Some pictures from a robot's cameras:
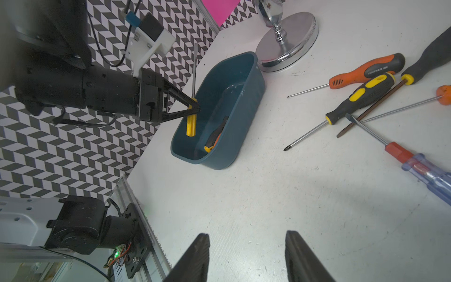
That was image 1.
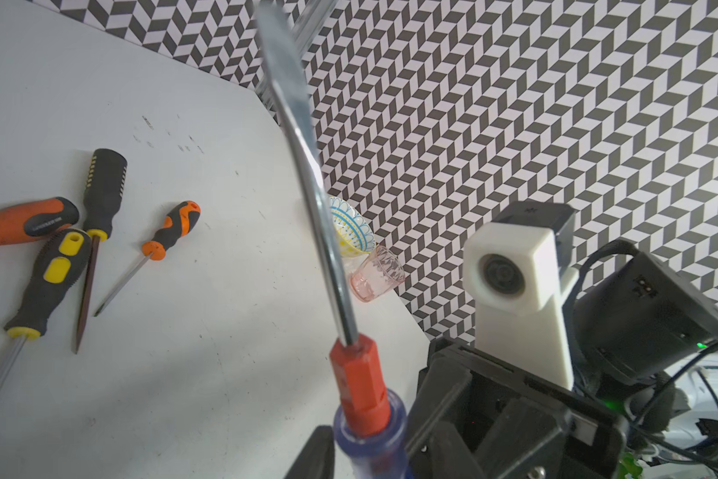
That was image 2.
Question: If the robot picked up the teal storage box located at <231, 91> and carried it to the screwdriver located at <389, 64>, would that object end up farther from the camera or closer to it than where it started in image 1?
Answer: closer

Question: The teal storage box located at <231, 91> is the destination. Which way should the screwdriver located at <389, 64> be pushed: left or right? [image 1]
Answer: left

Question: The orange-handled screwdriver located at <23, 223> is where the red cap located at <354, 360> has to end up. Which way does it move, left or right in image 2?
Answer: left

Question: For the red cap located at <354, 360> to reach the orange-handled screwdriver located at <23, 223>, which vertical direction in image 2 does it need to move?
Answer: up

